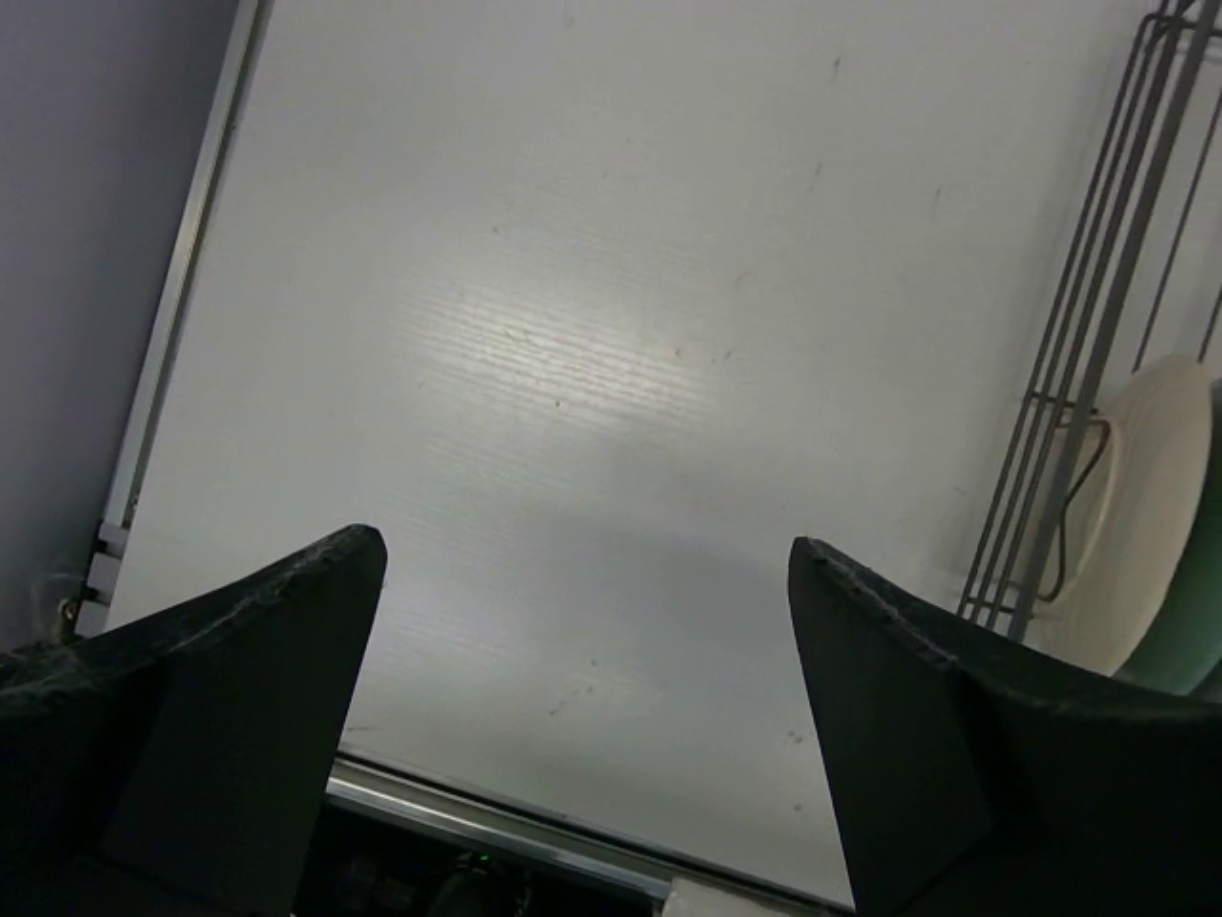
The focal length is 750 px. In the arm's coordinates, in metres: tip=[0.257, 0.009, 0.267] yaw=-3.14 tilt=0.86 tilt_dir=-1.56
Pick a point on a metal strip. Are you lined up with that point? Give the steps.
Metal strip: at (138, 434)
Going straight down, the gripper lands at: (608, 487)
Offset right in the image ≈ -0.266 m
Offset up in the image ≈ 0.028 m
Image right, in the arm's axes = (cos(yaw), sin(yaw)) = (cos(-3.14), sin(-3.14)) = (-1.000, -0.002)
Image up, in the arm's axes = (-sin(yaw), cos(yaw)) = (0.002, -1.000)
Move = offset right * image right + offset up * image up = -0.266 * (-1.000, -0.002) + 0.028 * (0.002, -1.000) = (0.266, -0.027) m
New position = tip + move = (0.257, 0.009) + (0.266, -0.027) = (0.523, -0.018) m
Length of the move = sqrt(0.266^2 + (-0.027)^2) = 0.267 m
Lined up (within 0.02 m)? 0.267 >= 0.02, so no
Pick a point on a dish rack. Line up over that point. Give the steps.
Dish rack: at (1177, 39)
Going straight down, the gripper lands at: (608, 487)
Offset right in the image ≈ 0.286 m
Offset up in the image ≈ 0.230 m
Image right, in the arm's axes = (cos(yaw), sin(yaw)) = (cos(-3.14), sin(-3.14)) = (-1.000, -0.002)
Image up, in the arm's axes = (-sin(yaw), cos(yaw)) = (0.002, -1.000)
Move = offset right * image right + offset up * image up = 0.286 * (-1.000, -0.002) + 0.230 * (0.002, -1.000) = (-0.286, -0.231) m
New position = tip + move = (0.257, 0.009) + (-0.286, -0.231) = (-0.029, -0.222) m
Length of the move = sqrt((-0.286)^2 + (-0.231)^2) = 0.368 m
Lined up already (within 0.02 m)? 0.368 >= 0.02, so no
